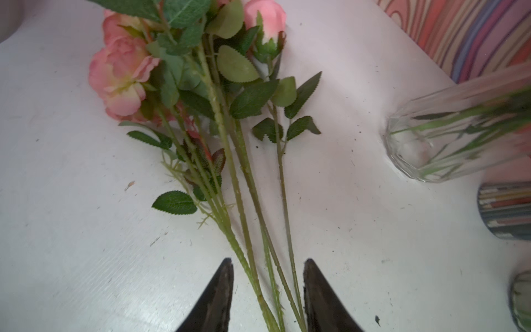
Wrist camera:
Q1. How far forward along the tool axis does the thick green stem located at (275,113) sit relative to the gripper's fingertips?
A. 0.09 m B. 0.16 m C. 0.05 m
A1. B

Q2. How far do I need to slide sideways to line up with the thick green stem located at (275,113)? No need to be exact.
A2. right by 0.01 m

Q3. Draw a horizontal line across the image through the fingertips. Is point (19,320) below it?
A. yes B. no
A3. A

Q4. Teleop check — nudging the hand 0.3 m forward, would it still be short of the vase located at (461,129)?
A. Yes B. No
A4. B

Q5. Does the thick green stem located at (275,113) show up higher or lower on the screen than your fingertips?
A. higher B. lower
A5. A

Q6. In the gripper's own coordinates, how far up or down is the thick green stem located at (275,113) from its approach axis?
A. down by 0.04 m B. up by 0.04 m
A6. B

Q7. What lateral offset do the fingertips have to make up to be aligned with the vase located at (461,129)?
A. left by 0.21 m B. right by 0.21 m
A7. B

